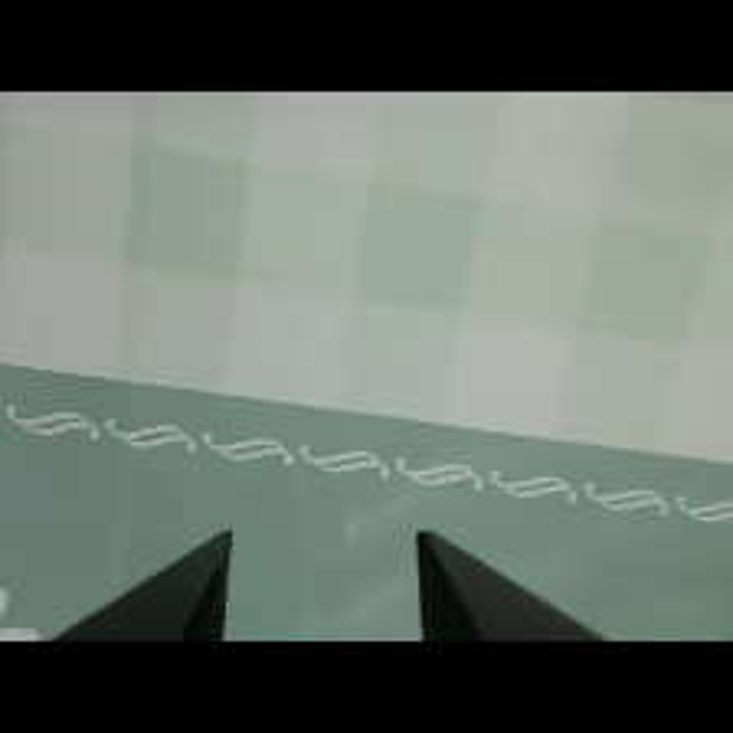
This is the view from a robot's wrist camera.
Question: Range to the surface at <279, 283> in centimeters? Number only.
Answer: 27.2

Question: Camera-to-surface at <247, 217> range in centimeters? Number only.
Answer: 26.6

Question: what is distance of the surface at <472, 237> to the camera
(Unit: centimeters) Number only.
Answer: 26.9

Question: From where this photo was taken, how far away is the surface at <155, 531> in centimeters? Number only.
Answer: 29.2

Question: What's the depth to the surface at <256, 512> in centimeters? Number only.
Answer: 29.2

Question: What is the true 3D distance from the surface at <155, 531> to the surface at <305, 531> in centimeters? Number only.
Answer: 5.9

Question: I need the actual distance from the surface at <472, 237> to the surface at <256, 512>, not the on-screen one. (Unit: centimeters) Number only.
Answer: 13.1

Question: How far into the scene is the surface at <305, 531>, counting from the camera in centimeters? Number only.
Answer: 29.4

